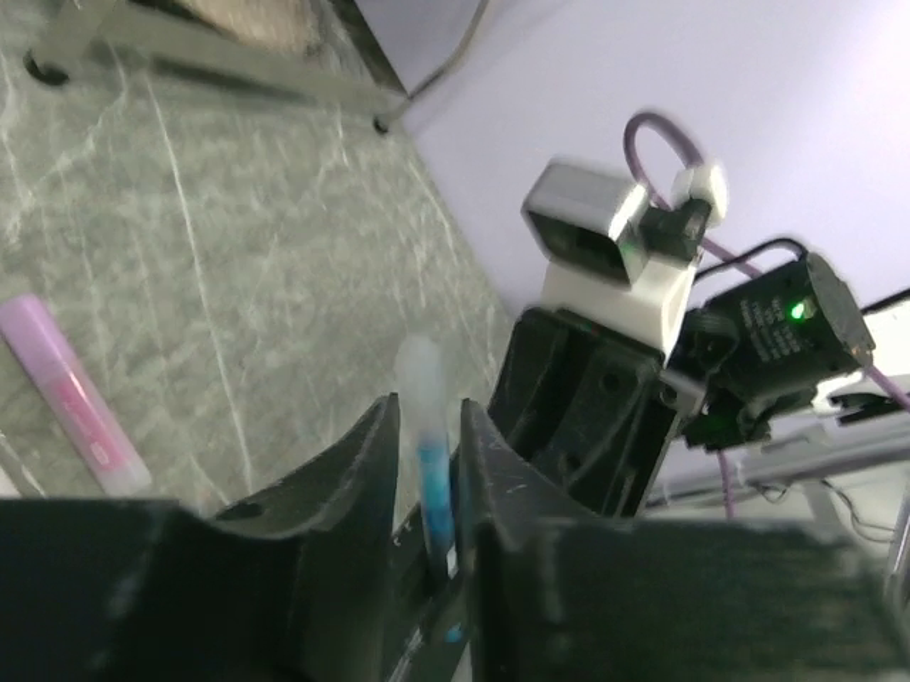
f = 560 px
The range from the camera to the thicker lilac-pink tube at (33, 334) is 28.0 cm.
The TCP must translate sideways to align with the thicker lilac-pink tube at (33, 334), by 20.9 cm to the left.
